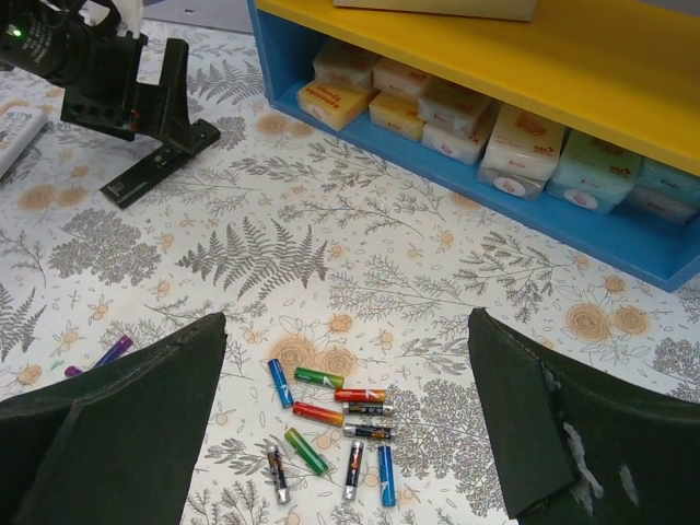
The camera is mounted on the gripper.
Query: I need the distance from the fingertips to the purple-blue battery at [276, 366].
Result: 0.246 metres
